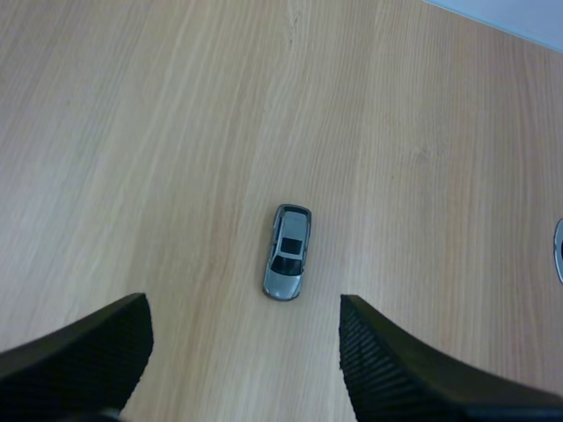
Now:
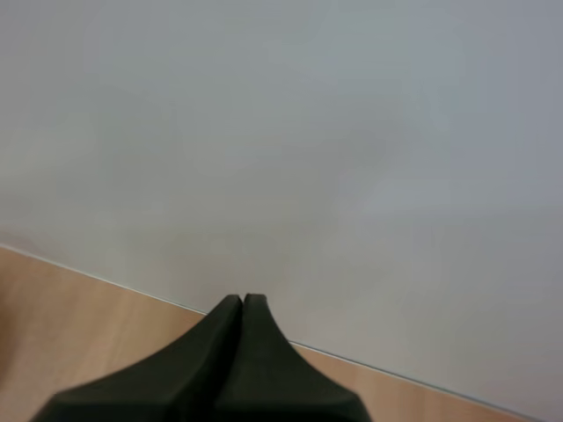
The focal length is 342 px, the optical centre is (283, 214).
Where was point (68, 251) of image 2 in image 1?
out of view
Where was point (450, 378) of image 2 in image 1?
out of view
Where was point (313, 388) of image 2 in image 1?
on the gripper
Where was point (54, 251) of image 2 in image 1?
out of view
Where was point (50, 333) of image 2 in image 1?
out of view
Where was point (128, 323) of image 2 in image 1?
out of view
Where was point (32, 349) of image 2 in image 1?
out of view
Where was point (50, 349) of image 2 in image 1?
out of view
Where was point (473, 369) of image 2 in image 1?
out of view
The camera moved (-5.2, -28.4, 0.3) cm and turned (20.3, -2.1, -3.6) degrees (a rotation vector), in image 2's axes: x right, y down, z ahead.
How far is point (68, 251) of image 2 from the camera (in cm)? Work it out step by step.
In image 1: out of view, so can't triangulate
Estimated depth ≈ 32.3 cm
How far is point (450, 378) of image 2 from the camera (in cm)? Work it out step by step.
In image 1: out of view, so can't triangulate
Estimated depth ≈ 34.5 cm
